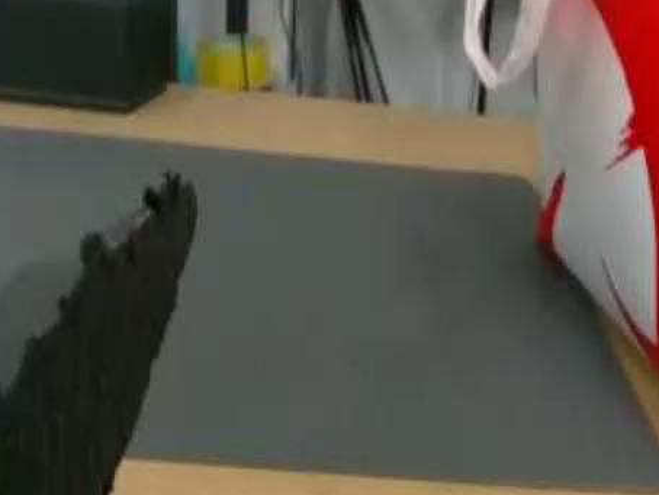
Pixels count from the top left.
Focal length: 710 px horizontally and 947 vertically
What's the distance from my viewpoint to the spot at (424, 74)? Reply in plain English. From where the picture was taken, the spot at (424, 74) is about 307.5cm away.
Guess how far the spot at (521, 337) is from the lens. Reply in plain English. From where the picture was taken, the spot at (521, 337) is about 39.3cm away.
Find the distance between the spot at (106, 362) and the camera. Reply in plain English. From where the picture was taken, the spot at (106, 362) is about 10.0cm away.
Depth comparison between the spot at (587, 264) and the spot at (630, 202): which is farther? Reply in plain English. As for the spot at (587, 264) and the spot at (630, 202), the farther away is the spot at (587, 264).
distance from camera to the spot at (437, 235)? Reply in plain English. The range from the camera to the spot at (437, 235) is 51.6cm.
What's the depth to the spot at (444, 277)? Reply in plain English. The depth of the spot at (444, 277) is 45.5cm.
